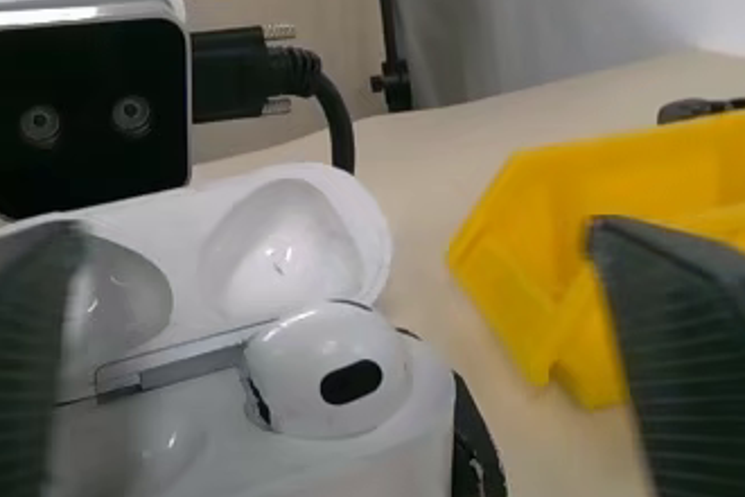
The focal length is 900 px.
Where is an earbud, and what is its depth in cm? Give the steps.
Pixel: (328, 371)
Edge pixels: (244, 370), (407, 370)
Size in the image = 407 − 244 = 163 px
Physical size ≈ 1.8 cm
Distance from the camera = focal length × physical size / size in the image = 900 × 1.8 / 163 = 9.9 cm
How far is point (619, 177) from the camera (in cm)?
44.4
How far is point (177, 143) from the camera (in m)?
0.181
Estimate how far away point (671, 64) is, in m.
0.851
